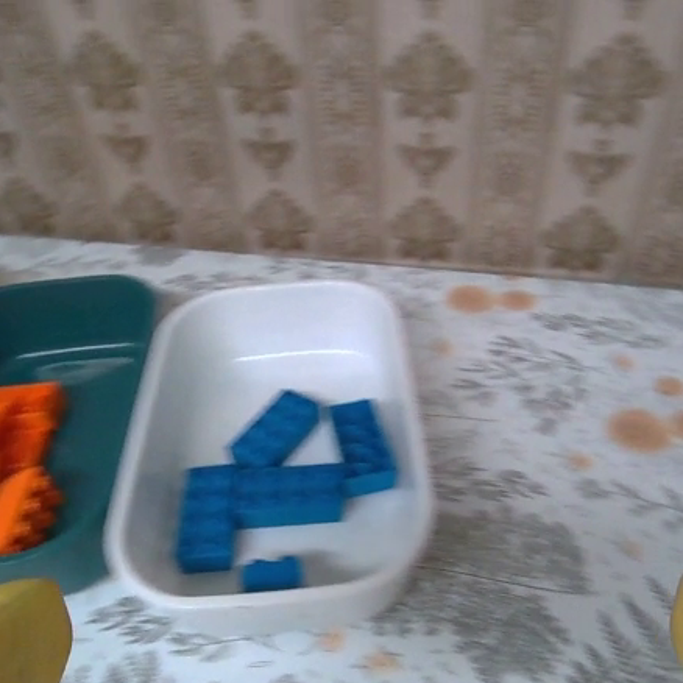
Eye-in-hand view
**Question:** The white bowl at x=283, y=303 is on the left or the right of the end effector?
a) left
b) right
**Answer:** a

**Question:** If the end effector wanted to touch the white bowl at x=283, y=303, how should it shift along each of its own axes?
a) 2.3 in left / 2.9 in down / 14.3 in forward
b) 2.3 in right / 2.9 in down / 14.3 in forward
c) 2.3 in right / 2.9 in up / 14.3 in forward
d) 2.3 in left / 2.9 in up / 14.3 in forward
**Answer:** a

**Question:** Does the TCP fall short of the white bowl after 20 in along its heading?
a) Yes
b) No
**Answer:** b

